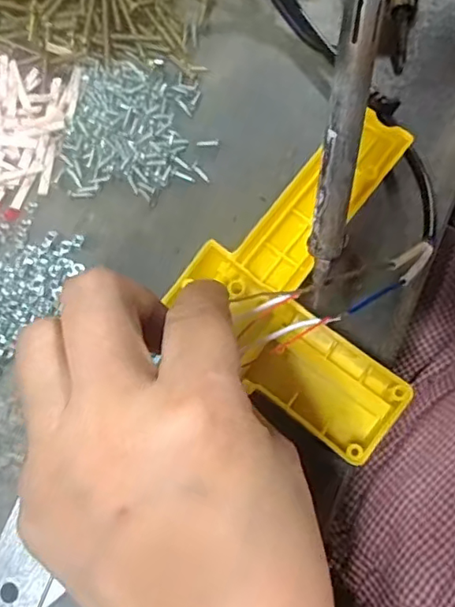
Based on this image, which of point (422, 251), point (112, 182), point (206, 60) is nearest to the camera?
point (422, 251)

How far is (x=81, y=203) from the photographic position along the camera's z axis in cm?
30.6

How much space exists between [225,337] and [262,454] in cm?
3.4

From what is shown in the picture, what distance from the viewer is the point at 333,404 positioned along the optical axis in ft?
0.878

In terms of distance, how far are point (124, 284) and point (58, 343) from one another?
0.025 m

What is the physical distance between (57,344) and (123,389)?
0.088ft

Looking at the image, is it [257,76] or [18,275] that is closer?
[18,275]

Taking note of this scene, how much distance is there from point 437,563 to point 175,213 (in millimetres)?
253

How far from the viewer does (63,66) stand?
1.068ft

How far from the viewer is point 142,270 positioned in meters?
0.294

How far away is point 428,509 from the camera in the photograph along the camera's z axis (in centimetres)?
34.9

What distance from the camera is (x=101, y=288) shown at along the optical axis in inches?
5.89

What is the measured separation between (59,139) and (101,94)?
34mm

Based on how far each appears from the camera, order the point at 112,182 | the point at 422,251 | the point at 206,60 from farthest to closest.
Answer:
the point at 206,60
the point at 112,182
the point at 422,251

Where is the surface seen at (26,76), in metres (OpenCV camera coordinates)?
(-0.116, -0.131, 0.327)

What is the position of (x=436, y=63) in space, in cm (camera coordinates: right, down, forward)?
(12.1, -13.9, 33.7)

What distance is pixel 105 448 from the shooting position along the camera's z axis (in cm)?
12.8

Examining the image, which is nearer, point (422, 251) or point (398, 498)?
point (422, 251)

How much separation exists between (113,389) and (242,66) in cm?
26.2

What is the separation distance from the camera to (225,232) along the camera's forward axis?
29.9cm

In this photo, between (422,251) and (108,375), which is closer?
(108,375)

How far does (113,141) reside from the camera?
1.025 feet

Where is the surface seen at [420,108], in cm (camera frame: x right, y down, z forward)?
(11.1, -11.2, 33.1)
